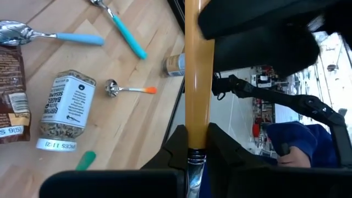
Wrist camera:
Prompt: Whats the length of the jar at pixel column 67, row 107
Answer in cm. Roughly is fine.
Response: Approx. 10 cm

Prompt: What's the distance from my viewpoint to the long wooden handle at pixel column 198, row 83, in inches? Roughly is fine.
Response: Approx. 4 in

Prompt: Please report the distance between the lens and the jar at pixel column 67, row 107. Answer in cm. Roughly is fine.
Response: Approx. 23 cm

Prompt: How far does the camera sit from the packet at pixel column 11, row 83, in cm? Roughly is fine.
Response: Approx. 21 cm

